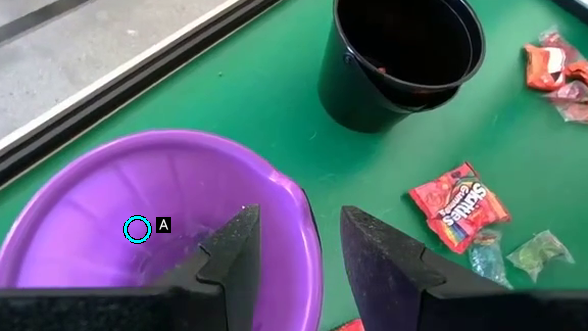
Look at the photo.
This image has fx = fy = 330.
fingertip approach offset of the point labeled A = 13.9 cm
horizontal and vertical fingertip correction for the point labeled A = left 12.2 cm / down 8.9 cm
